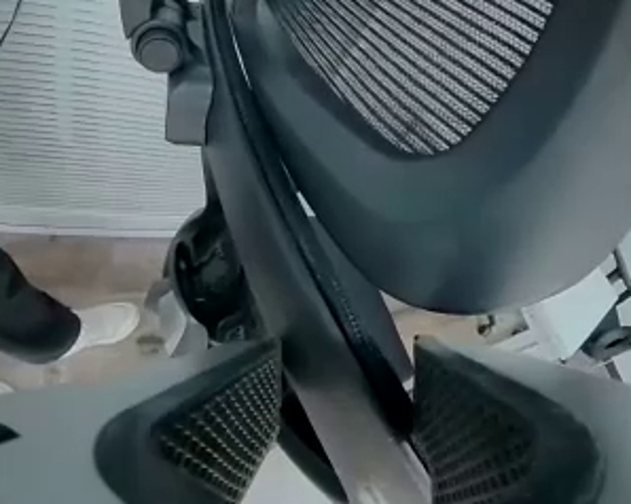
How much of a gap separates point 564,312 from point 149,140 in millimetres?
1304

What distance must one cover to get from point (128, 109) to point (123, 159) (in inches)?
6.92

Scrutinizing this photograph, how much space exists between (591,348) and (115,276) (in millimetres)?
2379

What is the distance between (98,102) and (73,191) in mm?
327

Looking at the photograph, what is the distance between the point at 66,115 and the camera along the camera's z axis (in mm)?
776

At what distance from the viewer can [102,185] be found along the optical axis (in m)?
0.976

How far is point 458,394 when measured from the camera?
0.087 meters

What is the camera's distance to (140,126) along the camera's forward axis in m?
0.896

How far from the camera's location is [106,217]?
1062 millimetres

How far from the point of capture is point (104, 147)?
89.4cm

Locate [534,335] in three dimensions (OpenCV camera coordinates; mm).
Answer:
(529, 229, 692)

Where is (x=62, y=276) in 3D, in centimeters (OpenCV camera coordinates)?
(-86.2, 11.7, 98.1)

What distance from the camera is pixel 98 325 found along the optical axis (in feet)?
3.065

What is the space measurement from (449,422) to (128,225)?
1.269 metres

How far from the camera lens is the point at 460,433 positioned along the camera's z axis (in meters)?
0.087

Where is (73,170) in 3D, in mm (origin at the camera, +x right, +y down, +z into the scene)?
(-792, -226, 900)

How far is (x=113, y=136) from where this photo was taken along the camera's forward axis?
0.882m
